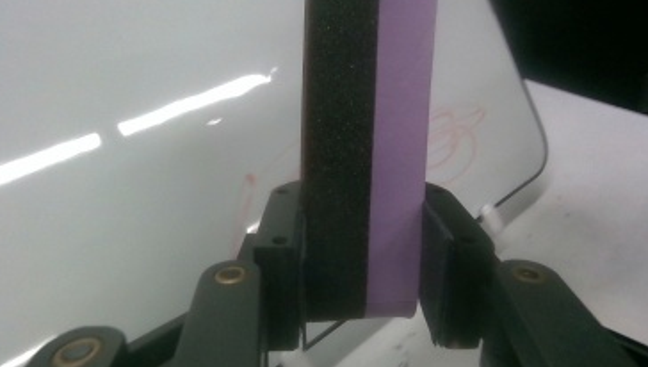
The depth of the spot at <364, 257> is 9cm.
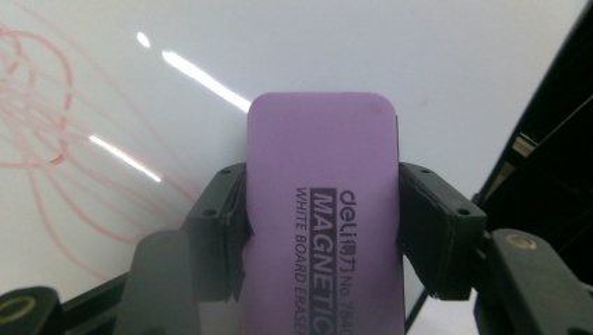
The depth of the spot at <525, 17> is 15cm.
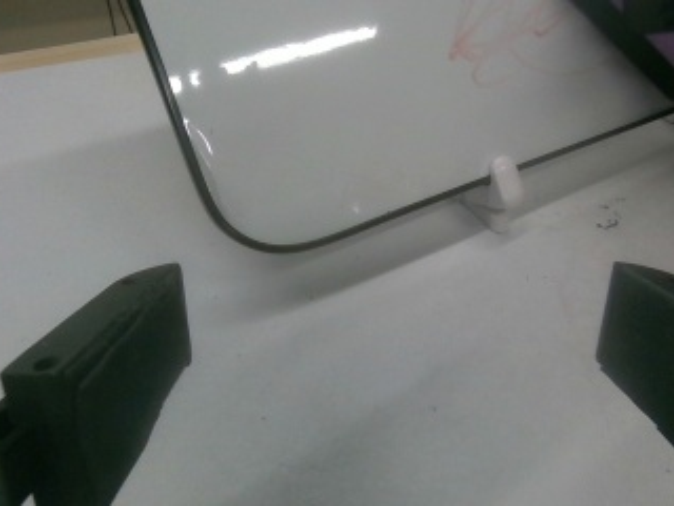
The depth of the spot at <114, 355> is 7cm.
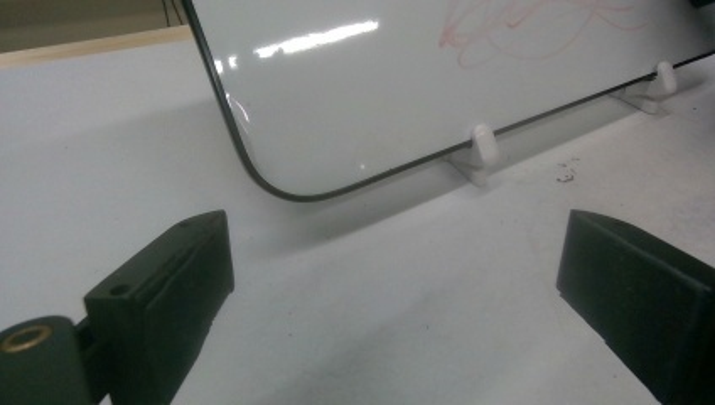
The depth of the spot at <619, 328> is 8cm.
